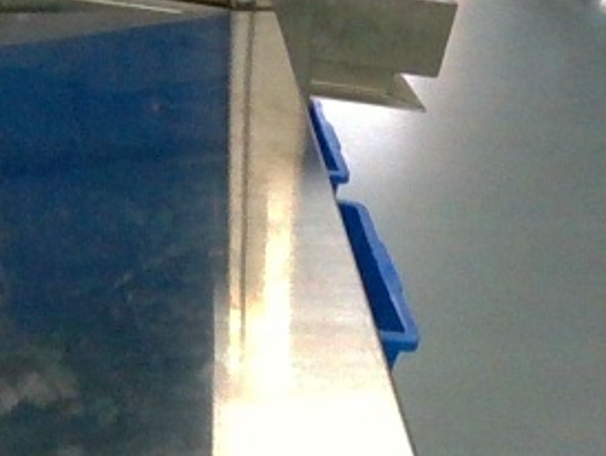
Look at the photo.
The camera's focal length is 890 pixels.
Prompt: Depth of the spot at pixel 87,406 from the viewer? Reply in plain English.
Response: 27.8 cm from the camera.

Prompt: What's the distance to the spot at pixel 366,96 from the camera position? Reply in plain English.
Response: It's 84.4 cm away.

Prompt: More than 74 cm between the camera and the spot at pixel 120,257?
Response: No.

